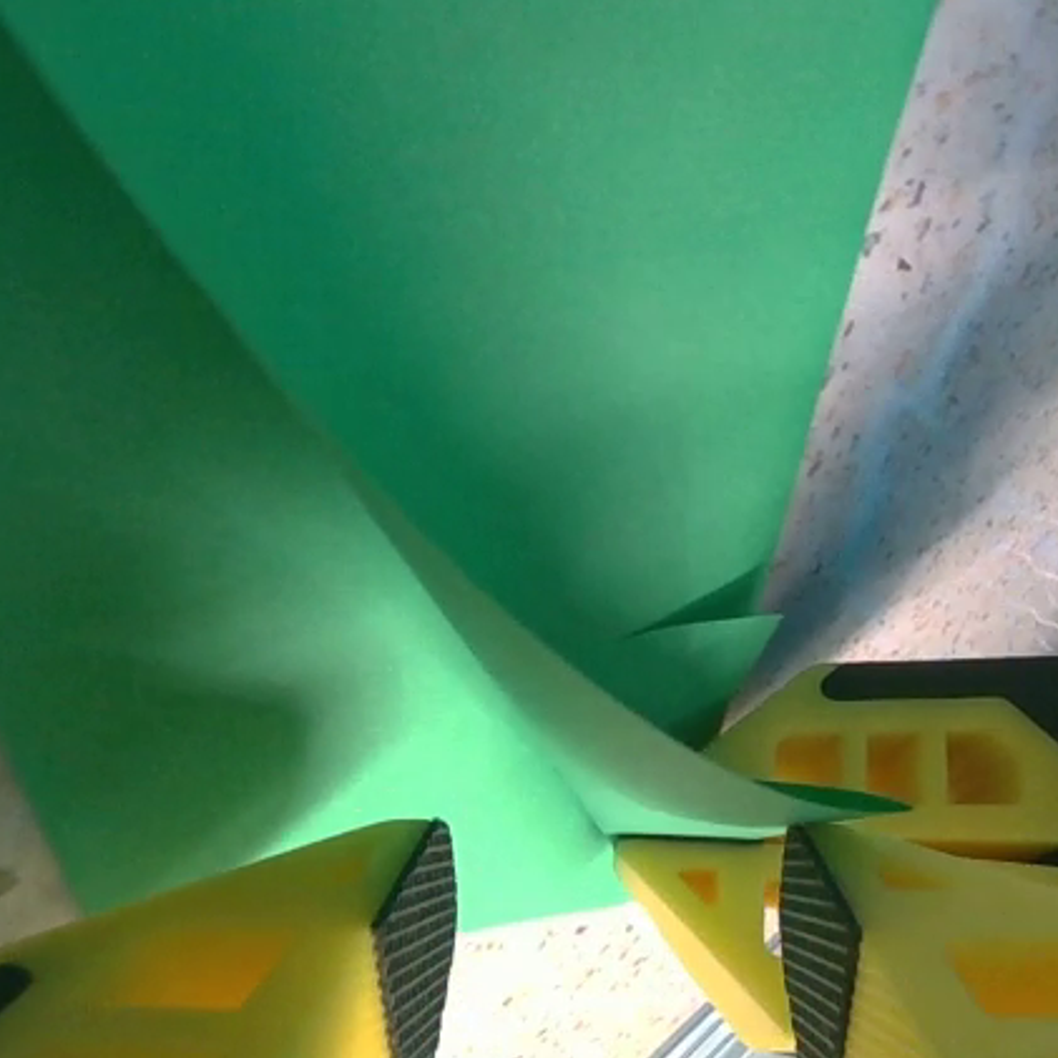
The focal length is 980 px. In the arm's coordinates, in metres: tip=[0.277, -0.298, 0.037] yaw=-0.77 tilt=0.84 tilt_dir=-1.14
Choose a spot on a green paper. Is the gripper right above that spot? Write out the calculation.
Green paper: at (227, 679)
Spot straight below the gripper: (454, 718)
Offset right in the image ≈ -0.019 m
Offset up in the image ≈ 0.024 m
Image right, in the arm's axes = (cos(yaw), sin(yaw)) = (cos(-0.77), sin(-0.77)) = (0.718, -0.696)
Image up, in the arm's axes = (-sin(yaw), cos(yaw)) = (0.696, 0.718)
Move = offset right × image right + offset up × image up = -0.019 × (0.718, -0.696) + 0.024 × (0.696, 0.718) = (0.003, 0.030) m
Goal = tip + move = (0.277, -0.298) + (0.003, 0.030) = (0.280, -0.268) m
Distance to move = √(0.003² + 0.030²) = 0.030 m
Lined up (within 0.02 m)? 0.030 ≥ 0.02, so no
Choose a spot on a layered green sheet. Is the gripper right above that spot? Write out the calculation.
Layered green sheet: at (516, 182)
Spot straight below the gripper: (454, 718)
Offset right in the image ≈ 0.014 m
Offset up in the image ≈ 0.056 m
Image right, in the arm's axes = (cos(yaw), sin(yaw)) = (cos(-0.77), sin(-0.77)) = (0.718, -0.696)
Image up, in the arm's axes = (-sin(yaw), cos(yaw)) = (0.696, 0.718)
Move = offset right × image right + offset up × image up = 0.014 × (0.718, -0.696) + 0.056 × (0.696, 0.718) = (0.049, 0.030) m
Goal = tip + move = (0.277, -0.298) + (0.049, 0.030) = (0.326, -0.268) m
Distance to move = √(0.049² + 0.030²) = 0.057 m
Lined up (within 0.02 m)? 0.057 ≥ 0.02, so no
